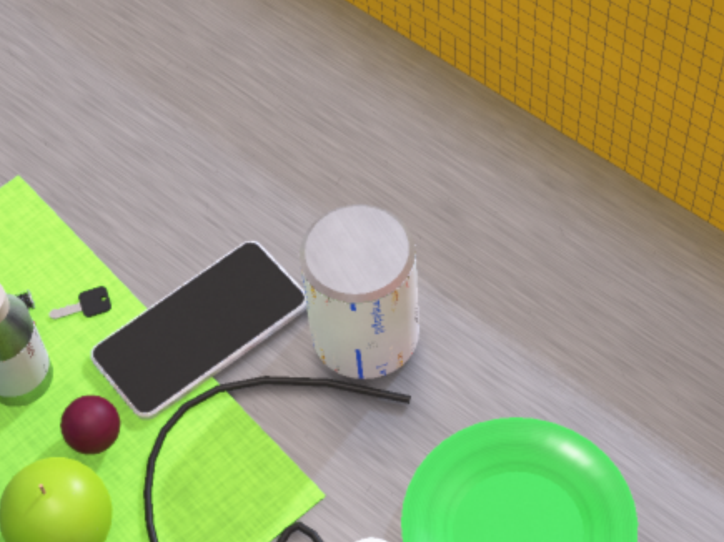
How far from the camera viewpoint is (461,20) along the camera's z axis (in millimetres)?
1389

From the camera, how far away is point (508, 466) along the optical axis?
3.551ft

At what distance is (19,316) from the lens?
3.508 ft

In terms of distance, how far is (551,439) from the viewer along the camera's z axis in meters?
1.081

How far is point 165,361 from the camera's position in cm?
113.1

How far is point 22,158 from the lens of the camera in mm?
1242

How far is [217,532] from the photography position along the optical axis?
3.517 feet

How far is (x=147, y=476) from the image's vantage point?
1090 mm
